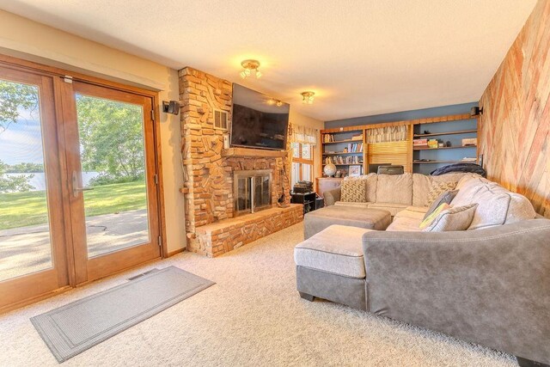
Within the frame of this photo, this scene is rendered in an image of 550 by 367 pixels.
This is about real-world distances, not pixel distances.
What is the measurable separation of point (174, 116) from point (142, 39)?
0.90 meters

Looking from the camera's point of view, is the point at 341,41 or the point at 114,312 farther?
the point at 341,41

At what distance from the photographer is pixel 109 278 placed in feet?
8.50

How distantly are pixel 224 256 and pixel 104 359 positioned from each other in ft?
5.47

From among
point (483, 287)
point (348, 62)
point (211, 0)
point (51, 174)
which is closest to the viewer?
point (483, 287)

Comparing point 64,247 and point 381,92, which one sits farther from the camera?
point 381,92

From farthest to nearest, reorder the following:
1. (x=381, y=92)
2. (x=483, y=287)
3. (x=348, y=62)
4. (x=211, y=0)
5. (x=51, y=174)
(x=381, y=92) → (x=348, y=62) → (x=51, y=174) → (x=211, y=0) → (x=483, y=287)

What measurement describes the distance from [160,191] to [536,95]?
3.55 metres

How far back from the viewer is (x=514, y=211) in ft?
4.81

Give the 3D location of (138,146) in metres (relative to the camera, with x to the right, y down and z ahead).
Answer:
(-1.48, -0.40, 2.85)

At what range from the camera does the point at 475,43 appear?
8.34 ft

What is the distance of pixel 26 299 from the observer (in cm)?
212

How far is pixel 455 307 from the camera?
1.46 metres

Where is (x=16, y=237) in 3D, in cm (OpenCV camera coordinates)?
(-208, 44, 211)

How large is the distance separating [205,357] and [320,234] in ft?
4.06

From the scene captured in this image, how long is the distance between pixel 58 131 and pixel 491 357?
347 centimetres

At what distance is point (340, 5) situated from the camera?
191 cm

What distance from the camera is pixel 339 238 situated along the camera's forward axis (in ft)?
6.86

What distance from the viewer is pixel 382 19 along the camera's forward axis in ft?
6.91

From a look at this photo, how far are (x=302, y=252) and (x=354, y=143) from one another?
496 cm

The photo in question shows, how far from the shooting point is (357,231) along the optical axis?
7.59ft

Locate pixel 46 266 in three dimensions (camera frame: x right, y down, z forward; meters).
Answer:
(-1.96, 0.72, 2.25)

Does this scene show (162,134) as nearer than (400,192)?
Yes
